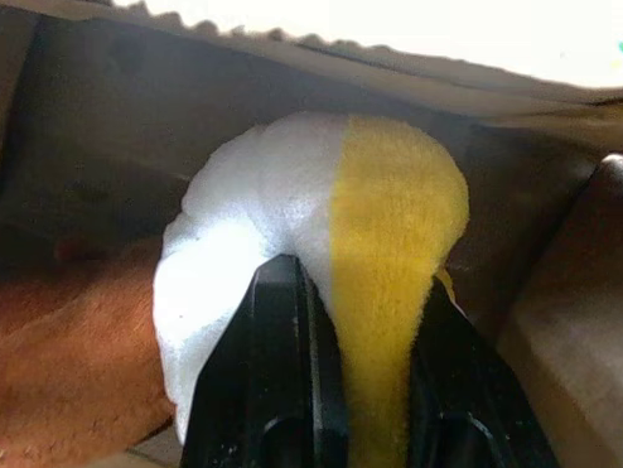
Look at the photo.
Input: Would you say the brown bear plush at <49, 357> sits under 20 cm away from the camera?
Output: yes
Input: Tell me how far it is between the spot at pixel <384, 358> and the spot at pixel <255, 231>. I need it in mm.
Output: around 39 mm
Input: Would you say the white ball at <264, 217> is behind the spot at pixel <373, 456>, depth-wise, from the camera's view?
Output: yes
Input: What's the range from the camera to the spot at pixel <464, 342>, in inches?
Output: around 3 in
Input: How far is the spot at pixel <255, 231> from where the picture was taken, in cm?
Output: around 10 cm
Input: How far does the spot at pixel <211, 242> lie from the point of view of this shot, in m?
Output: around 0.11 m
